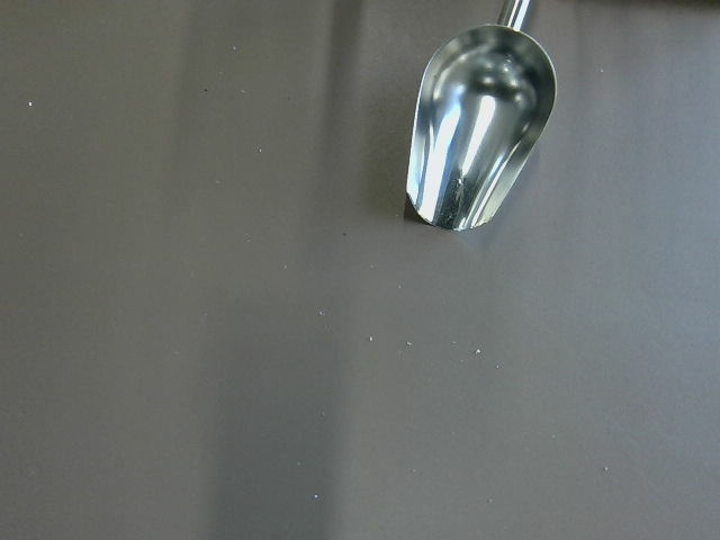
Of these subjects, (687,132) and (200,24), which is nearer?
(687,132)

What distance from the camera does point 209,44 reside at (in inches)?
17.33

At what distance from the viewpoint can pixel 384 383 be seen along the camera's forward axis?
395 mm

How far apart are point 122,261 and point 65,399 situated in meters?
0.11

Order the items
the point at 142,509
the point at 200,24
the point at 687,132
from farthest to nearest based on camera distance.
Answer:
the point at 200,24 → the point at 687,132 → the point at 142,509

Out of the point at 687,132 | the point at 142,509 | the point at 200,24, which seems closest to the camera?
the point at 142,509

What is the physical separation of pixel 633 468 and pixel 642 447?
0.056 feet

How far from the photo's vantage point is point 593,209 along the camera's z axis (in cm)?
40.9

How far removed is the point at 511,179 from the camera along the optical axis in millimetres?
390

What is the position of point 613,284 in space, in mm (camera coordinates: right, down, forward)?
(195, 12, 400)

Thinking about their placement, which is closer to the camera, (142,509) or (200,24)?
(142,509)

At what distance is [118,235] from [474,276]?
0.29 metres

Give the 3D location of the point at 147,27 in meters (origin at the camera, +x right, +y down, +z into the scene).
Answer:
(-0.182, -0.207, 0.445)

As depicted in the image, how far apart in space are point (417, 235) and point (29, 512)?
0.36m

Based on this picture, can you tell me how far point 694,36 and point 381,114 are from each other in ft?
0.88

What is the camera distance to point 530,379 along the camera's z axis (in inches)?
15.40

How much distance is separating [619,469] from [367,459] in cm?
18.5

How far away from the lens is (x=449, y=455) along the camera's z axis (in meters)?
0.39

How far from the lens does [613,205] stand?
40.8cm

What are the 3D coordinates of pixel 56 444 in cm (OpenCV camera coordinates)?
(-23.2, 13.5, 39.5)

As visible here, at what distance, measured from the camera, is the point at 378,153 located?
422mm

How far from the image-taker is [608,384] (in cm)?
38.9
